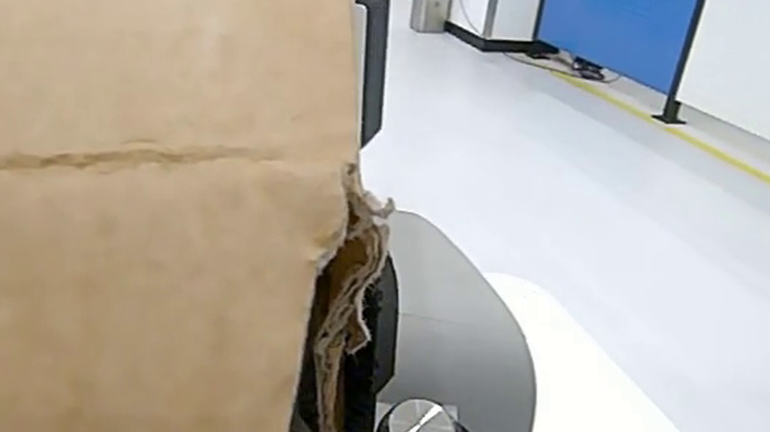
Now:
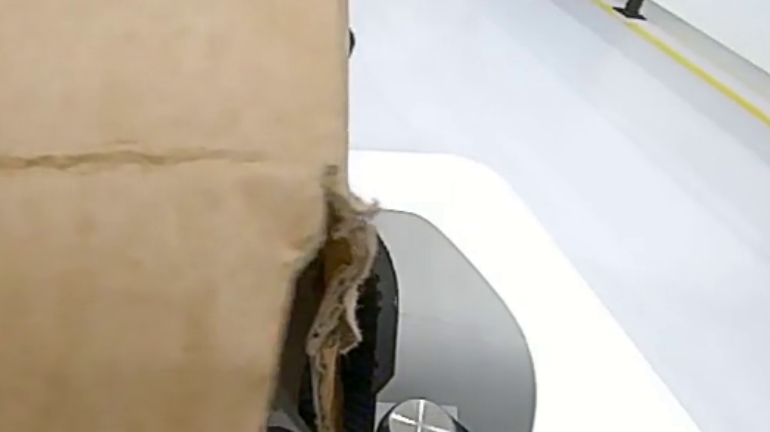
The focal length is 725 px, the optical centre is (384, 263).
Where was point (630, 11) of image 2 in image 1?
[669, 117]
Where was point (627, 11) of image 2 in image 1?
[666, 117]
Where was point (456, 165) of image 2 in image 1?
[496, 287]
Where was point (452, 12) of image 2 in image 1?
[493, 136]
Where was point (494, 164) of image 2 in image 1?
[548, 279]
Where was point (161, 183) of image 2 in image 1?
moved
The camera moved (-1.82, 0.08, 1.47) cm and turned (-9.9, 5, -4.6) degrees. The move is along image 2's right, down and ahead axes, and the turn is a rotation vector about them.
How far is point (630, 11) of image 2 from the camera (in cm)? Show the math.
Same point in image 1: (669, 117)
Lens distortion: small
Without the rotation = (669, 117) rotated by (9.9, -5, 4.6) degrees = (626, 9)
Shift in x = 626 - 630 = -4 px, too small to triangulate
Depth by eye ≈ 339.6 cm
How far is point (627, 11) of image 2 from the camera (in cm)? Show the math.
Same point in image 1: (666, 117)
Lens distortion: small
Without the rotation = (666, 117) rotated by (9.9, -5, 4.6) degrees = (623, 9)
Shift in x = 623 - 627 = -4 px, too small to triangulate
Depth by eye ≈ 339.9 cm
